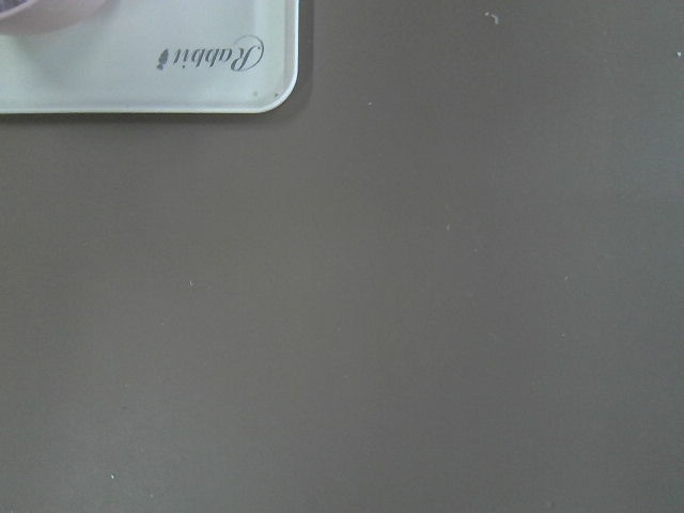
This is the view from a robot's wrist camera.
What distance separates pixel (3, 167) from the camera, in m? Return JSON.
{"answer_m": 0.408}

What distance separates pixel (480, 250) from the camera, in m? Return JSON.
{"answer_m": 0.374}

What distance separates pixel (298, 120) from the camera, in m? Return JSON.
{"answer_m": 0.383}

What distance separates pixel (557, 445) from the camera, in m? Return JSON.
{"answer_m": 0.376}

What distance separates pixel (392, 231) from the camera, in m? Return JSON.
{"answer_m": 0.380}

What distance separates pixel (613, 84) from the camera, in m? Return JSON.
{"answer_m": 0.359}

